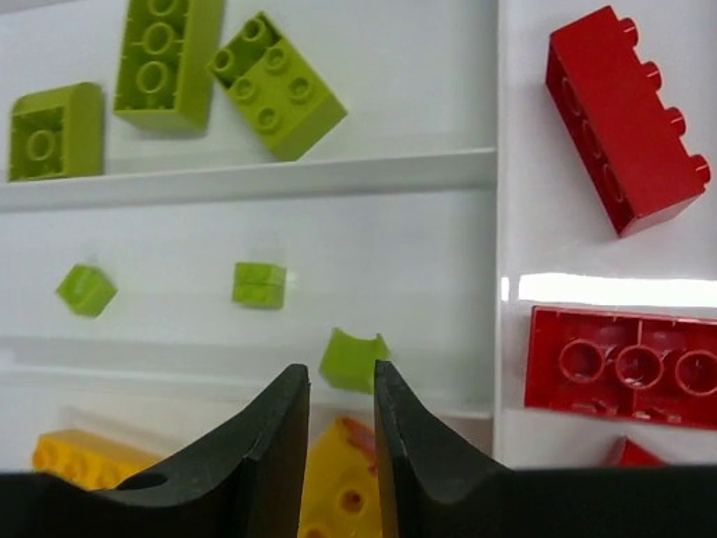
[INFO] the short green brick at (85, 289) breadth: 20 mm
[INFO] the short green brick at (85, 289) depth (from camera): 230 mm
